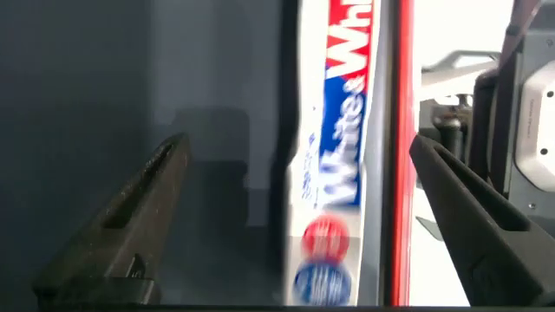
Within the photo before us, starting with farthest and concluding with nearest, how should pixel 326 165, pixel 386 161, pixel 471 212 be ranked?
pixel 386 161 > pixel 326 165 > pixel 471 212

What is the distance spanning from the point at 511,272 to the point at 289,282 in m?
0.101

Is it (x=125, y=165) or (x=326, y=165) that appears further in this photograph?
(x=125, y=165)

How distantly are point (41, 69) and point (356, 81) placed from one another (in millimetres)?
217

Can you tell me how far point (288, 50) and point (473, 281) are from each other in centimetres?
15.9

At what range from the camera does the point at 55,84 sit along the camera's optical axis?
20.2cm

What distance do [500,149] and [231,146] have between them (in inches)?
12.34

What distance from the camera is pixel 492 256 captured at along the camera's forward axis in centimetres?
7.9

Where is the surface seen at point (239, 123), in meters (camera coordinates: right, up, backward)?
(-0.026, 0.024, -0.194)

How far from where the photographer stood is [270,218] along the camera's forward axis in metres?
0.197

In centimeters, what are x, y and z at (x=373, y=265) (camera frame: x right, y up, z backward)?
(6.4, -7.2, -19.1)

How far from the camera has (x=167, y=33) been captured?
0.192m

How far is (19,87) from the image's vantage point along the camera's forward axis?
7.81 inches

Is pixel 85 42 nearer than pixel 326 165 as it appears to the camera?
No

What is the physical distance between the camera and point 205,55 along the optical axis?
0.629ft

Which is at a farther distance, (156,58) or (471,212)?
(156,58)

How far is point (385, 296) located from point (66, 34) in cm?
28.6

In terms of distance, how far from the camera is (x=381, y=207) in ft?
0.620

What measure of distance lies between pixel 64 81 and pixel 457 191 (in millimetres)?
248

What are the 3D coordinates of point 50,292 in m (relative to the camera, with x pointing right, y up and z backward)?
(-0.051, -0.030, -0.063)

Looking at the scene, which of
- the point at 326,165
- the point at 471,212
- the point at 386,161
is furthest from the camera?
the point at 386,161

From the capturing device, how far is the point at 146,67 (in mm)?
196

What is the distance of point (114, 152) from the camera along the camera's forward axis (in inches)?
7.96
